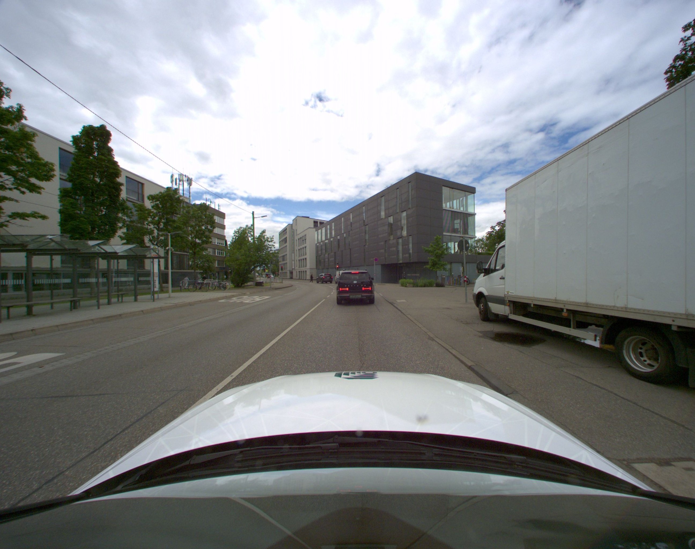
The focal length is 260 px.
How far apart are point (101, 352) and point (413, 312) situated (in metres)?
8.60

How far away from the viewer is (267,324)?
8.02 m

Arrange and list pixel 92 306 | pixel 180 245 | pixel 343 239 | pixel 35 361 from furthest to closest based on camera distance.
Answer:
pixel 343 239 → pixel 180 245 → pixel 92 306 → pixel 35 361

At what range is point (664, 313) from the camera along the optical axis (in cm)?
289

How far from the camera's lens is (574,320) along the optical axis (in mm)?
5053

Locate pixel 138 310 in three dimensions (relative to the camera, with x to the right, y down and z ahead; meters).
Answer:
(-8.75, 1.51, 10.64)

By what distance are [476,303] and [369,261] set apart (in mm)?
32806

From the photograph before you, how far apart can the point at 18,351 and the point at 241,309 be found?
23.1 feet

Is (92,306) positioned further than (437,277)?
No

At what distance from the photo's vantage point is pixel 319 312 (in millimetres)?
10089

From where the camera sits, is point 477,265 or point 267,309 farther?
point 267,309

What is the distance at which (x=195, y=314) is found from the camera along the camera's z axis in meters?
11.0

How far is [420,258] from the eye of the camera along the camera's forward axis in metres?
30.6

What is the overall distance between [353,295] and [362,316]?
2.91 meters

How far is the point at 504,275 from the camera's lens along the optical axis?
6151 mm

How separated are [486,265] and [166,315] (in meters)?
11.8

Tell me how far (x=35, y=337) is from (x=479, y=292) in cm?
1223

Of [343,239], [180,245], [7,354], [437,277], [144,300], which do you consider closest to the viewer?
[7,354]

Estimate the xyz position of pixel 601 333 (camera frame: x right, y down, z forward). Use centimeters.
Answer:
(372, 89, 388)

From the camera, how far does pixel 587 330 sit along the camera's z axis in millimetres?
3999

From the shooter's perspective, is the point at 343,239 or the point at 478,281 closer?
the point at 478,281

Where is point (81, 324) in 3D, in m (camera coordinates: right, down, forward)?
(-8.56, 1.61, 8.21)

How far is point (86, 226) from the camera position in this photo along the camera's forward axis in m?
17.9
